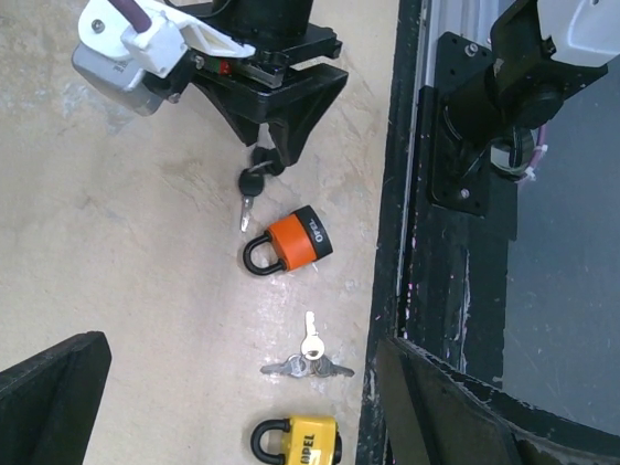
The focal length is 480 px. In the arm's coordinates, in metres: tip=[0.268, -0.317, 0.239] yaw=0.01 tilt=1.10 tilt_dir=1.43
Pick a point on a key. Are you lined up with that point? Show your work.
Key: pixel (311, 347)
Going straight down, the gripper lands at: (164, 366)
Gap right in the picture: about 0.121 m
Gap up in the picture: about 0.019 m
Picture right, in the arm's axes = (cos(yaw), sin(yaw)) = (cos(0.01), sin(0.01)) = (1.000, 0.010)
Picture up, in the arm's axes = (-sin(yaw), cos(yaw)) = (-0.010, 1.000)
Move = gap right * picture right + gap up * picture up = 0.121 * (1.000, 0.010) + 0.019 * (-0.010, 1.000) = (0.121, 0.020) m
Goal = tip + move = (0.268, -0.317) + (0.121, 0.020) = (0.389, -0.297) m
Length of the move = sqrt(0.121^2 + 0.020^2) = 0.123 m
Lined up (within 0.02 m)? 0.123 >= 0.02, so no
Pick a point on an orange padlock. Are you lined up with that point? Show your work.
Orange padlock: pixel (298, 238)
Going straight down, the gripper lands at: (164, 366)
Gap right in the picture: about 0.101 m
Gap up in the picture: about 0.105 m
Picture right, in the arm's axes = (cos(yaw), sin(yaw)) = (cos(0.01), sin(0.01)) = (1.000, 0.010)
Picture up, in the arm's axes = (-sin(yaw), cos(yaw)) = (-0.010, 1.000)
Move = gap right * picture right + gap up * picture up = 0.101 * (1.000, 0.010) + 0.105 * (-0.010, 1.000) = (0.100, 0.106) m
Goal = tip + move = (0.268, -0.317) + (0.100, 0.106) = (0.368, -0.211) m
Length of the move = sqrt(0.100^2 + 0.106^2) = 0.146 m
Lined up (within 0.02 m)? 0.146 >= 0.02, so no
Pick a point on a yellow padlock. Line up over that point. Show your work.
Yellow padlock: pixel (311, 442)
Going straight down, the gripper lands at: (164, 366)
Gap right in the picture: about 0.110 m
Gap up in the picture: about -0.054 m
Picture right, in the arm's axes = (cos(yaw), sin(yaw)) = (cos(0.01), sin(0.01)) = (1.000, 0.010)
Picture up, in the arm's axes = (-sin(yaw), cos(yaw)) = (-0.010, 1.000)
Move = gap right * picture right + gap up * picture up = 0.110 * (1.000, 0.010) + (-0.054) * (-0.010, 1.000) = (0.111, -0.053) m
Goal = tip + move = (0.268, -0.317) + (0.111, -0.053) = (0.379, -0.370) m
Length of the move = sqrt(0.111^2 + (-0.053)^2) = 0.123 m
Lined up before the move (within 0.02 m)? 0.123 >= 0.02, so no
